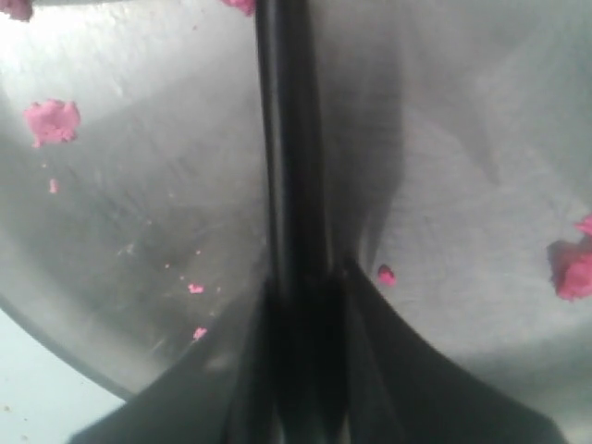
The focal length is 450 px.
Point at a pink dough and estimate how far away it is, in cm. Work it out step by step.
Position in the image: (54, 119)
Endpoints: (48, 100), (57, 142)
Apparent size = √((57 − 48)² + (142 − 100)²) = 43 px
Real size ≈ 1.1 cm
Distance = focal length × real size ÷ apparent size = 450 × 1.1 ÷ 43 = 11.5 cm
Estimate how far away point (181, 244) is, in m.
0.12
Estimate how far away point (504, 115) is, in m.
0.11
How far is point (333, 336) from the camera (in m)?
0.11
